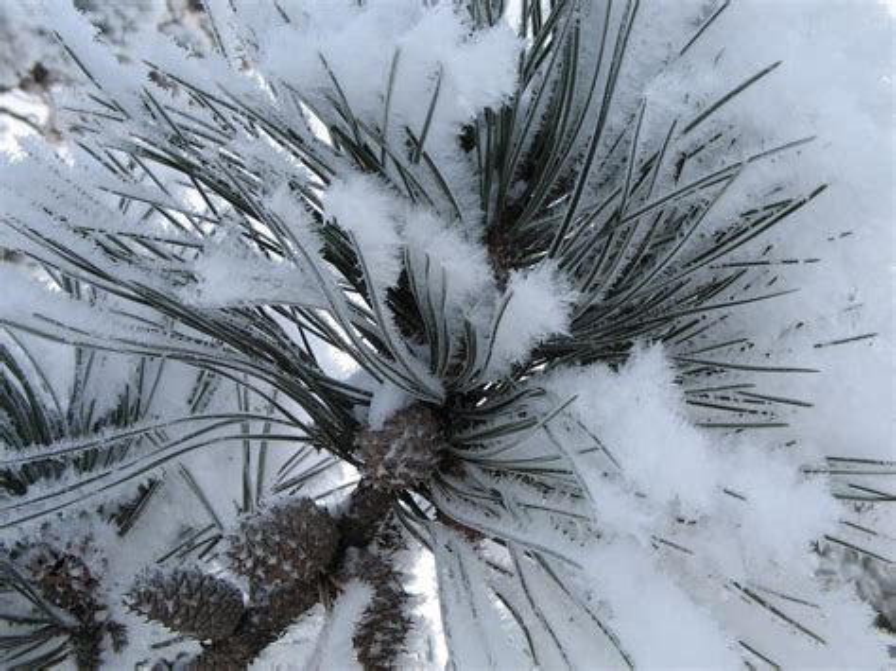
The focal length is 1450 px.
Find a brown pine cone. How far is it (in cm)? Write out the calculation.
Position in the image: (189, 603)
Edge pixels: (131, 590), (242, 615)
Size in the image = √((242 - 131)² + (615 - 590)²) = 114 px
Real size ≈ 4.2 cm
Distance from the camera = focal length · real size / size in the image = 1450 · 4.2 / 114 = 53.4 cm
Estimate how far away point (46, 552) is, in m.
0.587
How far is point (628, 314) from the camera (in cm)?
50.4
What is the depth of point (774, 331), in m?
0.502
